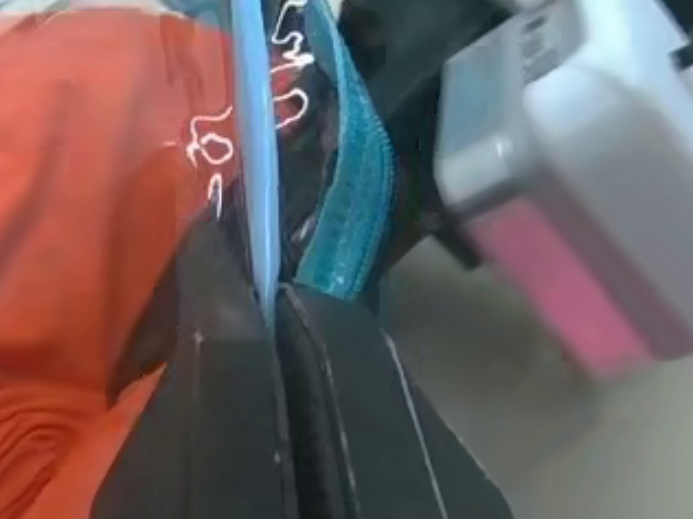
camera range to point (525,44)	12.6 cm
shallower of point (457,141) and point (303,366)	Point (303,366)
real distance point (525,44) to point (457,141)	1.7 cm
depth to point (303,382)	7.4 cm
